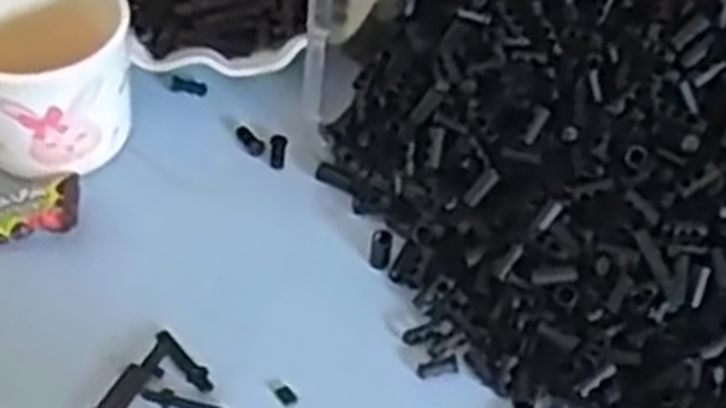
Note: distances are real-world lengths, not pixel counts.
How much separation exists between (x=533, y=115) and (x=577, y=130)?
20mm

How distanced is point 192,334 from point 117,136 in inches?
3.97

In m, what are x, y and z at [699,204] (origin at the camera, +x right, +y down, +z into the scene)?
(0.139, 0.000, 0.473)

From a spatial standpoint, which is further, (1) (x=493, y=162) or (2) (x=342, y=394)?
(1) (x=493, y=162)

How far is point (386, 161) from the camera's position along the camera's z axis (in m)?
0.51

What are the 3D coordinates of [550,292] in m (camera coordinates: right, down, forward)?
(0.076, 0.036, 0.461)

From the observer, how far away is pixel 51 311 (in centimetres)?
46.8

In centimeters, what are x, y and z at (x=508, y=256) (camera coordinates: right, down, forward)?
(6.0, 2.2, 47.3)

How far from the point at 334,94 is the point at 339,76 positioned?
1.3 centimetres

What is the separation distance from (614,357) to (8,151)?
0.26m

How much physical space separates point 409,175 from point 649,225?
107 mm

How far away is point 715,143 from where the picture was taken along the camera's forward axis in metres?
0.48

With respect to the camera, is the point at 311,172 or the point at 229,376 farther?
the point at 311,172

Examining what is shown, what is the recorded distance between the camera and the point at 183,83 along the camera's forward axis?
21.73 inches

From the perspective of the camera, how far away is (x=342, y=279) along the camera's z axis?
49.2 cm

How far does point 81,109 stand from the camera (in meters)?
0.48

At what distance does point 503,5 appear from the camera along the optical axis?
51.3 cm

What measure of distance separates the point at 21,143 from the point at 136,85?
0.247 feet

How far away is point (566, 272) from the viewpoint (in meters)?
0.46

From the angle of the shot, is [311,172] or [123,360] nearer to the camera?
[123,360]

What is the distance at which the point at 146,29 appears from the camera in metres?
0.55
